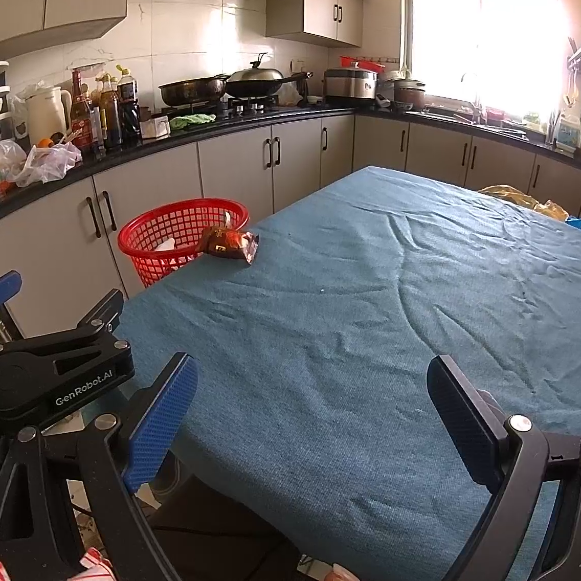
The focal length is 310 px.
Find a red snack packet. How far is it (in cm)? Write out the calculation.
Position in the image: (222, 242)
Edges: (201, 237), (256, 249)
Size in pixels = sqrt((256 - 201)^2 + (249 - 237)^2) = 56 px
Real size: about 6.8 cm
Depth = focal length * real size / size in pixels = 310 * 6.8 / 56 = 37.6 cm
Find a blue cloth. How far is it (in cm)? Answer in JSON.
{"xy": [313, 420], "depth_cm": 19.7}
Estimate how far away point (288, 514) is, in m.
0.14
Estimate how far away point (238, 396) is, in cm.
21.2
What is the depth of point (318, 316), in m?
0.29
